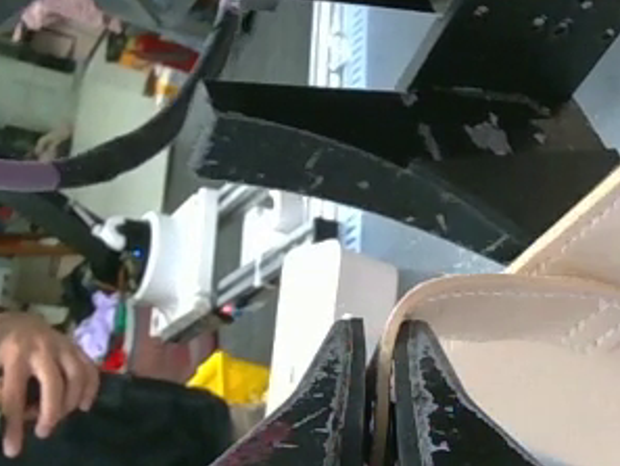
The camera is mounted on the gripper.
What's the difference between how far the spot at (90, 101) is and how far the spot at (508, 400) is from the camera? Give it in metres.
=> Roughly 5.375m.
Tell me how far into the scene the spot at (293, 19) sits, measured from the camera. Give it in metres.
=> Roughly 1.105m.
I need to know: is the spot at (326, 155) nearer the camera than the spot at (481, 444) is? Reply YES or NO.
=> NO.
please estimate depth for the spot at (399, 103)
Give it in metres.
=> Roughly 0.197m.
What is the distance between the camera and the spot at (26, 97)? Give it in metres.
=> Roughly 5.645m.
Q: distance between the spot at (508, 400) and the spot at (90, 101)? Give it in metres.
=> Roughly 5.599m.
